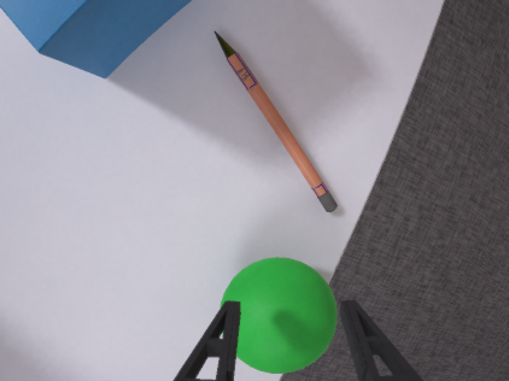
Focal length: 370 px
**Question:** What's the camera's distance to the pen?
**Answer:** 8.1 inches.

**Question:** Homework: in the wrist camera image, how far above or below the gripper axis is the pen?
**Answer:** 2.5 inches up.

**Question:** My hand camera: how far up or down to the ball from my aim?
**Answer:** 0.7 inches down.

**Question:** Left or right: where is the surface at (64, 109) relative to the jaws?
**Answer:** Left.

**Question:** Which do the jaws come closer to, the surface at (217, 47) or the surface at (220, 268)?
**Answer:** The surface at (220, 268).

